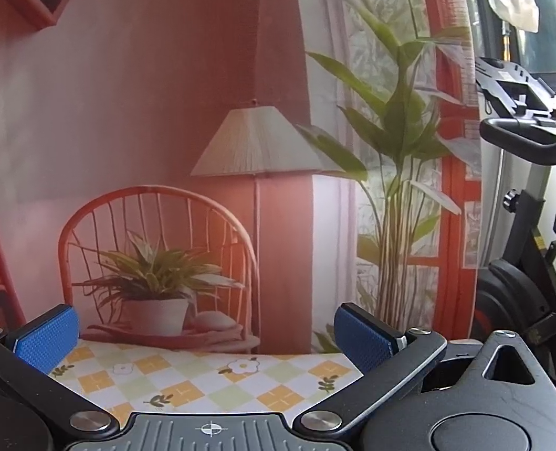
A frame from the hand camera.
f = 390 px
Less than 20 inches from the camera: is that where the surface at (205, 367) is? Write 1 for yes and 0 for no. 0
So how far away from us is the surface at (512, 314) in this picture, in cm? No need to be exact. 80 centimetres
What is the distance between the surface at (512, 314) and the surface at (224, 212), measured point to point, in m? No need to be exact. 0.71 metres
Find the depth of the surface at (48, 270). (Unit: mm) 714 millimetres
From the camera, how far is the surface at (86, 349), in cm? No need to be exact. 69 centimetres
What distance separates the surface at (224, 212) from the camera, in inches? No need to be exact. 29 inches
